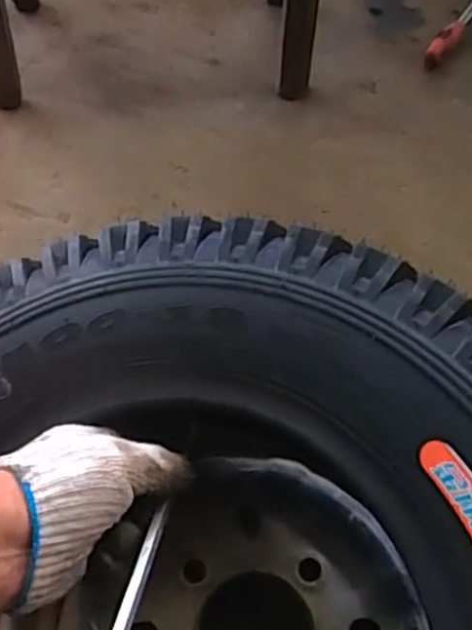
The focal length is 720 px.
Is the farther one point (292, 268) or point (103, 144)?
point (103, 144)

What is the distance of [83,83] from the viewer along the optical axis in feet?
3.050

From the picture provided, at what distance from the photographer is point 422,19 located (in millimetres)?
1057

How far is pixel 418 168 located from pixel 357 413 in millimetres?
550

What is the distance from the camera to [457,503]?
0.358 meters

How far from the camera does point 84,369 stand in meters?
0.433

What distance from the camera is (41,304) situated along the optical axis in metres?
0.449

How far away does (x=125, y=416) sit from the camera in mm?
434

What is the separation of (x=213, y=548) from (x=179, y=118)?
0.583 m

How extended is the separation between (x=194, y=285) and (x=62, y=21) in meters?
0.726

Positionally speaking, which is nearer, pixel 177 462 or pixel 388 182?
pixel 177 462

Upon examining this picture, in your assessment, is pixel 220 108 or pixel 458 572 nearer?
pixel 458 572

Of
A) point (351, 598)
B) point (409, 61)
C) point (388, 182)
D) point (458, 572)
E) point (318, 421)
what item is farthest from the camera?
point (409, 61)

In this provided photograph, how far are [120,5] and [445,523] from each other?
35.45 inches

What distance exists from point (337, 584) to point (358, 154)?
21.71 inches

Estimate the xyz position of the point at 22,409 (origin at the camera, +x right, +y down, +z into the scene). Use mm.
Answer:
(-130, 57, 434)

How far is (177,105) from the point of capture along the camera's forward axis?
918 millimetres

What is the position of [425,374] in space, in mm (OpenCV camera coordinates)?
(100, 32, 379)

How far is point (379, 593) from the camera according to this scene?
491 millimetres

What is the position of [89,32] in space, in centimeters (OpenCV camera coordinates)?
(-20.2, -38.7, 98.5)

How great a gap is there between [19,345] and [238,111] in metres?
0.568

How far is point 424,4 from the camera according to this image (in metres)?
1.094

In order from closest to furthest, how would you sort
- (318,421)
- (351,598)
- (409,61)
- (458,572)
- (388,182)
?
(458,572), (318,421), (351,598), (388,182), (409,61)
